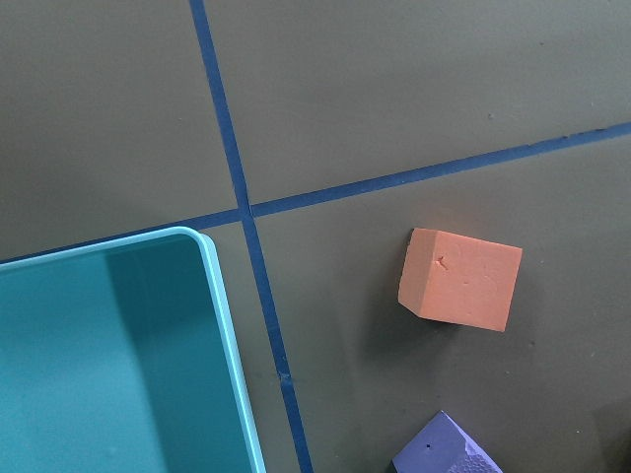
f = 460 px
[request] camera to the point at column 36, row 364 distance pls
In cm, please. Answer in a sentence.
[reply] Measured from the camera, the point at column 36, row 364 is 34.1 cm away.
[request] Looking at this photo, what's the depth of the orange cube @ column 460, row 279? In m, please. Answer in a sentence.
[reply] From the viewpoint of this photo, the orange cube @ column 460, row 279 is 0.312 m away.
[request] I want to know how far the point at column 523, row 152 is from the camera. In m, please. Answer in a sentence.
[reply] Looking through the camera, the point at column 523, row 152 is about 0.371 m away.
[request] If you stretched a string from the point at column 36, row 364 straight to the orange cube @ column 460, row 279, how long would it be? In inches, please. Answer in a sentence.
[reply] The distance of the point at column 36, row 364 from the orange cube @ column 460, row 279 is about 12.4 in.
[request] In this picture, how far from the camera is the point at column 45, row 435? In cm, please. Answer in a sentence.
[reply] Seen from the camera, the point at column 45, row 435 lies at a depth of 34.5 cm.
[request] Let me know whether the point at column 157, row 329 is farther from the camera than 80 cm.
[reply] no
